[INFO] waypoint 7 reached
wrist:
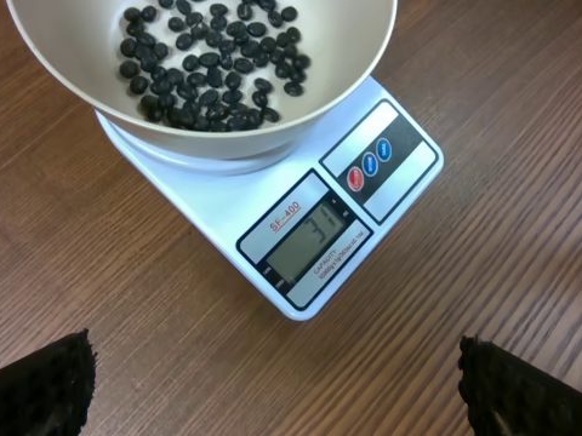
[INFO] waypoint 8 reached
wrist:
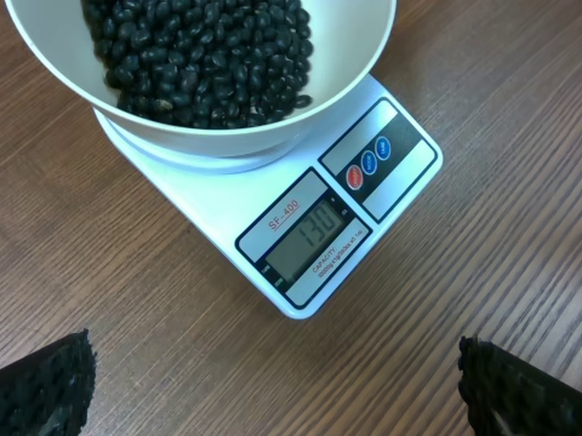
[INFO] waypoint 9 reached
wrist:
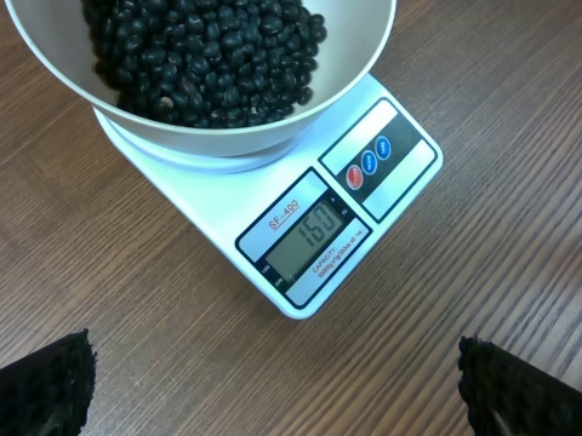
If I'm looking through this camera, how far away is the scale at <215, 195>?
22.7 cm

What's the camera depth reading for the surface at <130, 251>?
23.4 cm

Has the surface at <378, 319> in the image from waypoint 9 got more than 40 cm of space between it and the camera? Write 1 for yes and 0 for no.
0

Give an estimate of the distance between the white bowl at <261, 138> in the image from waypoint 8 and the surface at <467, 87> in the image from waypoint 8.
21.7 cm

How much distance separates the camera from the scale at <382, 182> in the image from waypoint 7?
25.3 cm

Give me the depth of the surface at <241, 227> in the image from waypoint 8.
22.7 cm

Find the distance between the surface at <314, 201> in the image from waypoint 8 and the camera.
24.0 cm

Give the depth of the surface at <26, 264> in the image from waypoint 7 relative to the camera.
22.4 cm

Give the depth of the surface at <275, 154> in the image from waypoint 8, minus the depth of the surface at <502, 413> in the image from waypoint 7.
14.4 cm

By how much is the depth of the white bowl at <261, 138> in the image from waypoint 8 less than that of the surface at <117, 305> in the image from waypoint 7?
6.5 cm

